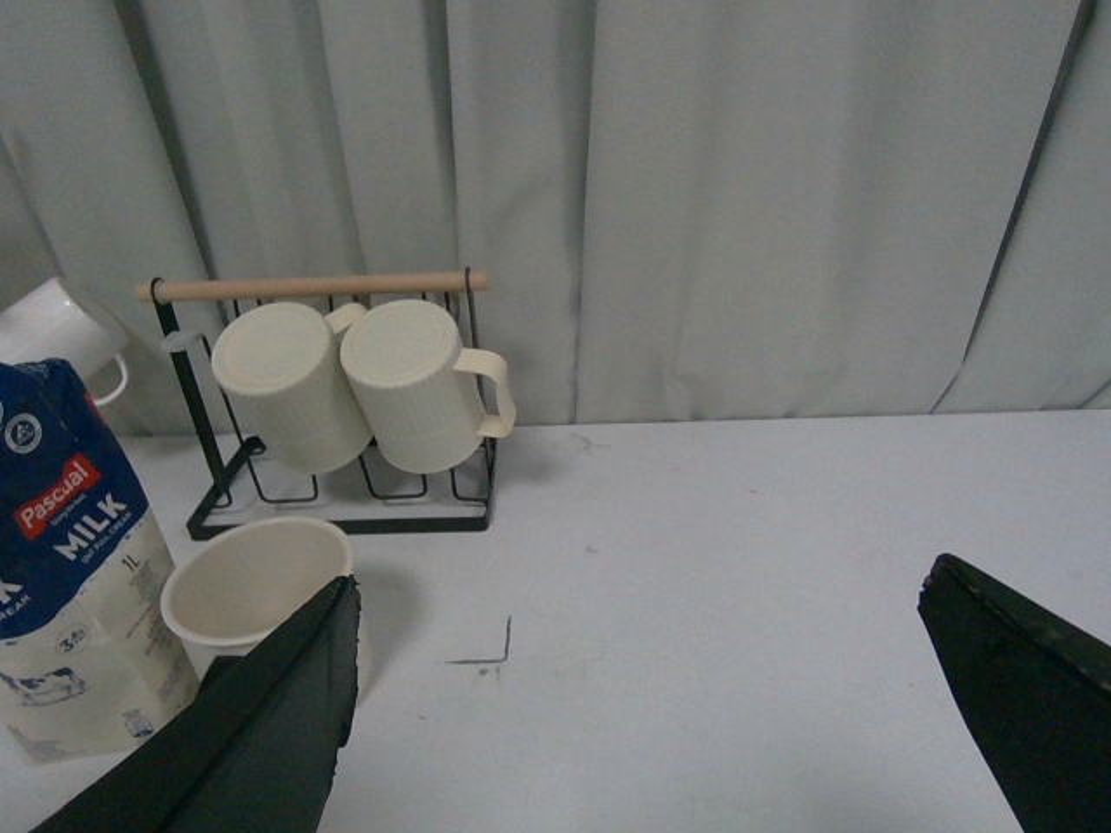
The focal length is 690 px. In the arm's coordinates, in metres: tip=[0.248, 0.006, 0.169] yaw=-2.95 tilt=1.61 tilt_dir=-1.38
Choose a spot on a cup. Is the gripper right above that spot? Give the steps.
Cup: at (410, 368)
Spot straight below the gripper: below the image
Error right in the image: about -0.100 m
Error up in the image: about 0.305 m
Image right, in the arm's axes = (cos(yaw), sin(yaw)) = (cos(-2.95), sin(-2.95)) = (-0.982, -0.190)
Image up, in the arm's axes = (-sin(yaw), cos(yaw)) = (0.190, -0.982)
Move = error right * image right + error up * image up = -0.100 * (-0.982, -0.190) + 0.305 * (0.190, -0.982) = (0.156, -0.281) m
New position = tip + move = (0.248, 0.006) + (0.156, -0.281) = (0.404, -0.275) m
Length of the move = sqrt(0.156^2 + (-0.281)^2) = 0.321 m
Lined up (within 0.02 m)? 0.321 >= 0.02, so no
